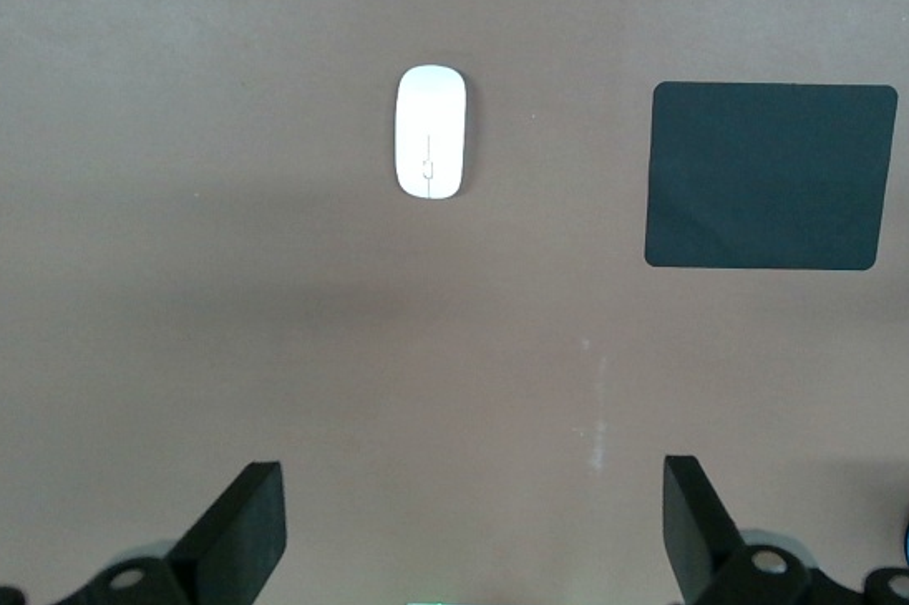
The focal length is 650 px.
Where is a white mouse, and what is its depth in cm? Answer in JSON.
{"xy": [430, 108], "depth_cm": 54.0}
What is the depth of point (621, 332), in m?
0.592
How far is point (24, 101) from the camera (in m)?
0.557
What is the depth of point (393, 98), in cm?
55.0
